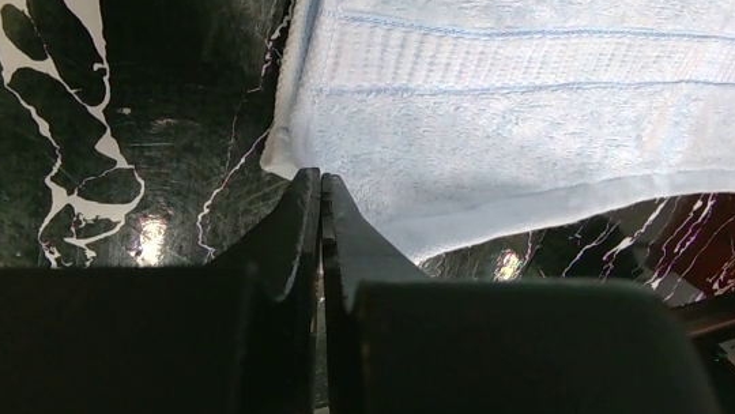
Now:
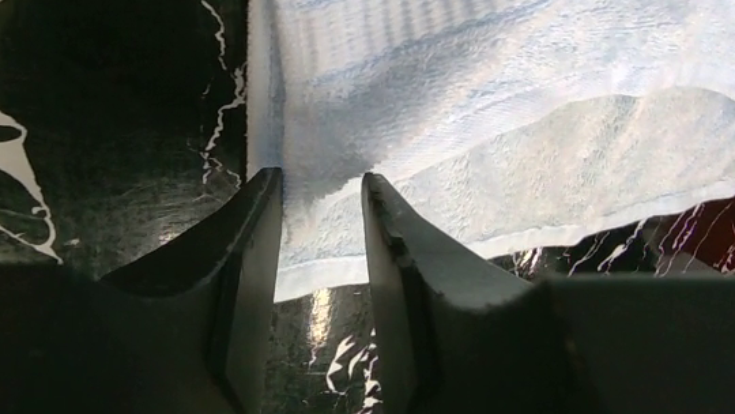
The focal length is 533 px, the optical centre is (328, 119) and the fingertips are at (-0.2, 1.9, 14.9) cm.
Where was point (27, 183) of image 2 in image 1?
[95, 34]
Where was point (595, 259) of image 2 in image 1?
[603, 247]
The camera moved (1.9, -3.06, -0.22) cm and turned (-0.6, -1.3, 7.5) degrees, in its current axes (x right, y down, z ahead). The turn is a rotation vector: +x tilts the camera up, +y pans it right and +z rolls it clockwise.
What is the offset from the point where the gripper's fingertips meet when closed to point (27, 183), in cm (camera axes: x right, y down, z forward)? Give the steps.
Same point in image 1: (95, 34)
Lens distortion: small
Without the rotation = (95, 34) rotated by (0.6, 1.3, -7.5) degrees = (100, 59)
Shift in y = 59 - 183 = -124 px
Pixels from centre = 59 - 119 = -60 px
Depth = (focal length * move down - pixels from centre * move ahead) / shift = (533 * (-3.06) - (-60) * (-0.22)) / (-124) = (-1630.98 - 13.2) / (-124) = -1644.18 / (-124) = 13.3 cm
Right of the camera = (x - centre x) * depth / focal length = (27 - 328) * 13.3 / 533 = -7.5 cm
Down from the camera = (y - centre y) * depth / focal length = (183 - 119) * 13.3 / 533 = 1.6 cm
From the fingertips = (right, down, depth) - fingertips = (-7.5, 1.6, 13.3) - (-0.2, 1.9, 14.9) = (-7.3, -0.3, -1.6) cm
If I closed now, would that point be between the fingertips? no
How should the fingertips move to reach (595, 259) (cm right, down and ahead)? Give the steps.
Same point in image 1: (603, 247)
Lens distortion: small
Without the rotation = (603, 247) rotated by (0.6, 1.3, -7.5) degrees = (632, 205)
Shift in y = 205 - 259 = -54 px
Pixels from centre = 205 - 119 = 86 px
Depth = (focal length * move down - pixels from centre * move ahead) / shift = (533 * (-3.06) - 86 * (-0.22)) / (-54) = (-1630.98 - (-18.92)) / (-54) = -1612.06 / (-54) = 29.9 cm
Right of the camera ~ 15.2 cm
Down from the camera ~ 7.9 cm
From the fingertips = (right, down, depth) - fingertips = (15.2, 7.9, 29.9) - (-0.2, 1.9, 14.9) = (15.4, 6.0, 15.0) cm
If I closed now, would that point be between the fingertips? no
